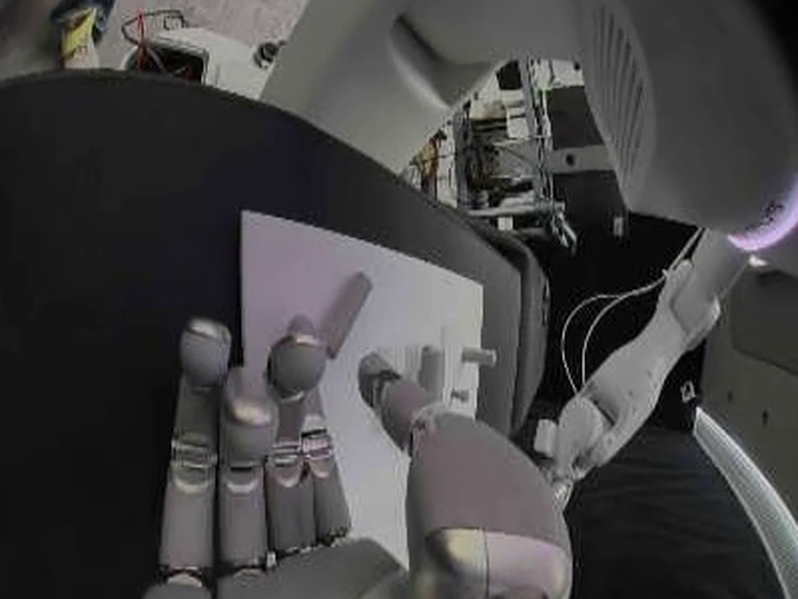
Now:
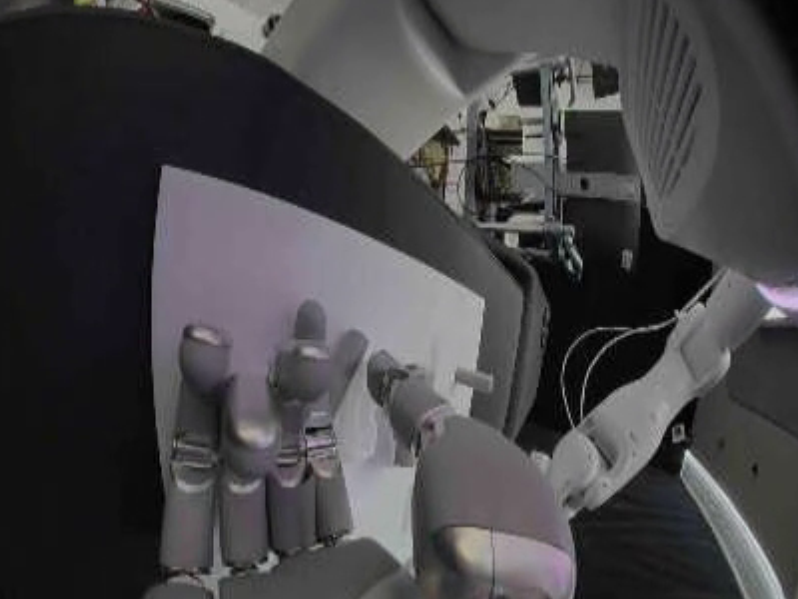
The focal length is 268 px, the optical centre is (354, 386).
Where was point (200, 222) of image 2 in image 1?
[268, 251]
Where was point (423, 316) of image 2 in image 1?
[431, 306]
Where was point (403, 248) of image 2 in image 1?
[410, 252]
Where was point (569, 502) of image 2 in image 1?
[578, 463]
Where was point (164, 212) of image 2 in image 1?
[242, 245]
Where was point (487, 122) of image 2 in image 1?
[472, 113]
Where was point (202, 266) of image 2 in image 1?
[272, 283]
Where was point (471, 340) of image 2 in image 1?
[474, 322]
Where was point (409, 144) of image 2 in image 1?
[403, 158]
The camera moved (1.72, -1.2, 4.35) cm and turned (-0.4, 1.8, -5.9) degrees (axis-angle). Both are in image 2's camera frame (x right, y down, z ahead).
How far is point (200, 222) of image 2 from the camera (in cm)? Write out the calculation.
Match in image 1: (268, 251)
Lens distortion: too large to triangulate
Estimated depth: about 9.1 cm
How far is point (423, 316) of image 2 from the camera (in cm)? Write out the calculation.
Match in image 1: (431, 306)
Lens distortion: too large to triangulate
Estimated depth: about 22.5 cm
